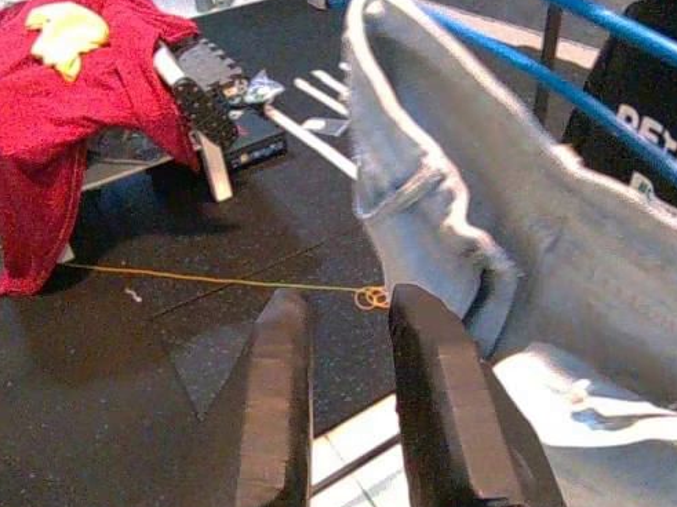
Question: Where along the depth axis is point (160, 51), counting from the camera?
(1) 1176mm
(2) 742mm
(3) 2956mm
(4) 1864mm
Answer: 1

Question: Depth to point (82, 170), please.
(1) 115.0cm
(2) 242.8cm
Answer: 1

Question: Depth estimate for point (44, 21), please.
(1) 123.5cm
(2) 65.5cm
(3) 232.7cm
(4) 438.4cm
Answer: 1

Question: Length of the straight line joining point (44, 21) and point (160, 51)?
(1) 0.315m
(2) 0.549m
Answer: 1

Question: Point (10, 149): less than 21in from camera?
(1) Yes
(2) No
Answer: 2

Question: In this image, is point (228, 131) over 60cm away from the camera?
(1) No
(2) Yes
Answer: 2

